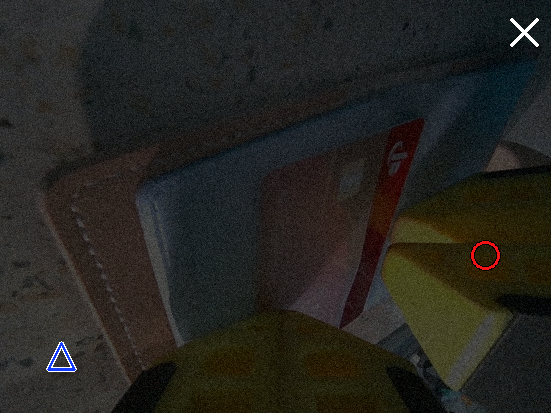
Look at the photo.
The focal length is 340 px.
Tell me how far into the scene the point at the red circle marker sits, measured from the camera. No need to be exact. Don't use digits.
Nine centimetres
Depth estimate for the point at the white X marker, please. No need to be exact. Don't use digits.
Twelve centimetres
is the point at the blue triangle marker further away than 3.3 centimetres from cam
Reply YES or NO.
YES
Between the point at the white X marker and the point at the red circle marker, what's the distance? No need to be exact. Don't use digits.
Nine centimetres
